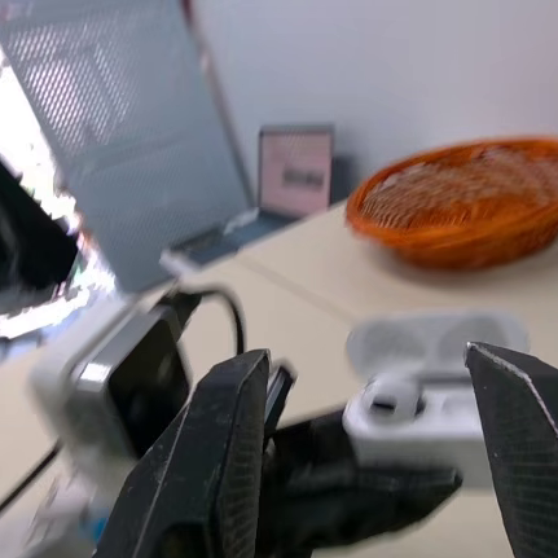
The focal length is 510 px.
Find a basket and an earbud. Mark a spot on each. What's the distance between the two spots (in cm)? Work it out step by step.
Basket: at (486, 203), depth ≈ 62.7 cm
Earbud: at (394, 398), depth ≈ 14.7 cm
Offset across the image ≈ 23.9 cm
Depth offset = 62.7 - 14.7 = 48.0 cm
Distance = √(offset across the image² + depth offset²) = √(23.9² + 48.0²) = 53.6 cm
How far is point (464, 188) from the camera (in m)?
0.65
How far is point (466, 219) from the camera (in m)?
0.61
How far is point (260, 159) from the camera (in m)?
1.16
